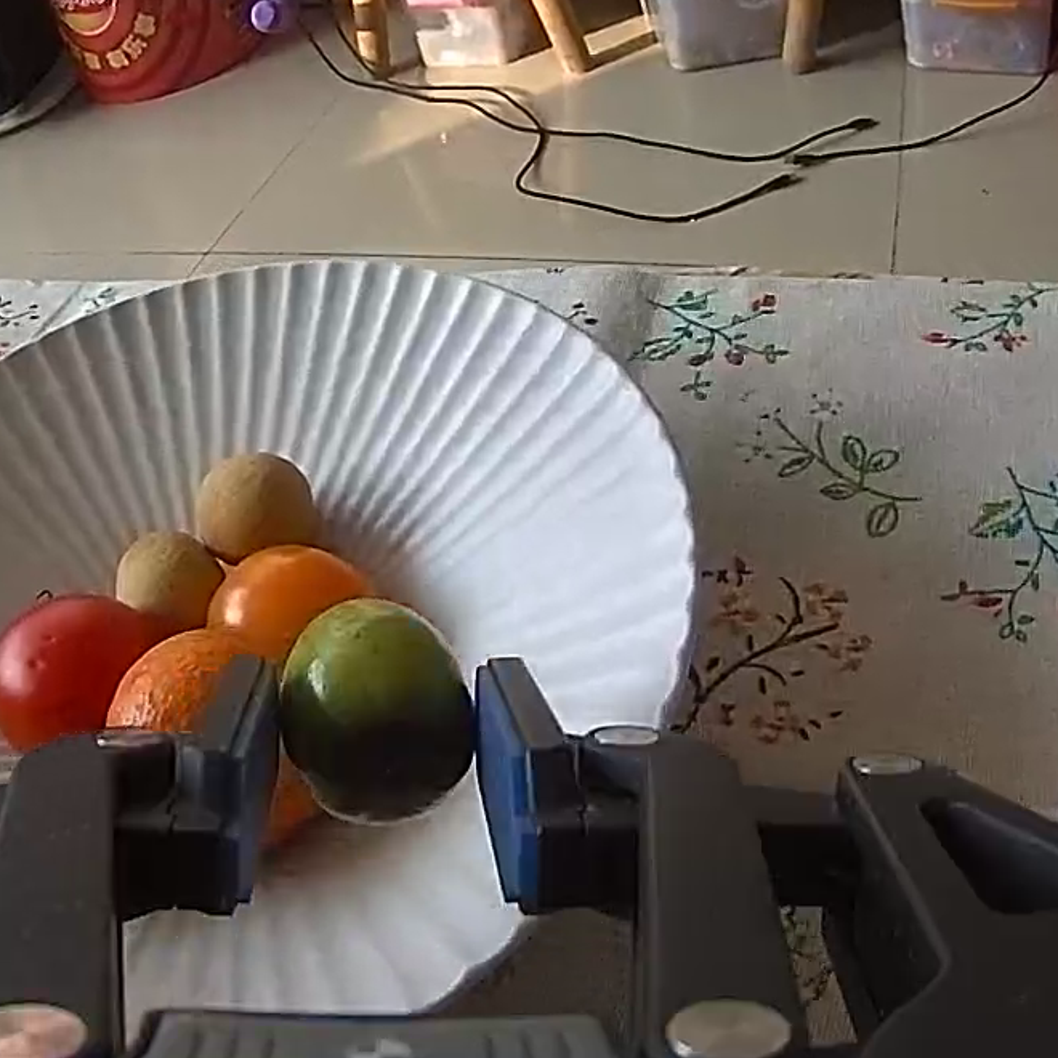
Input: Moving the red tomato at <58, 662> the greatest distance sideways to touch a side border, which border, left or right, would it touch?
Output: Right.
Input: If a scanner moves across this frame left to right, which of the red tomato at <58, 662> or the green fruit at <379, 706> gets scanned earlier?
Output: The red tomato.
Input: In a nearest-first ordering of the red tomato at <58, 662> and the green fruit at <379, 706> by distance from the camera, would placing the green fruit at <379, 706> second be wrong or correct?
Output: Wrong.
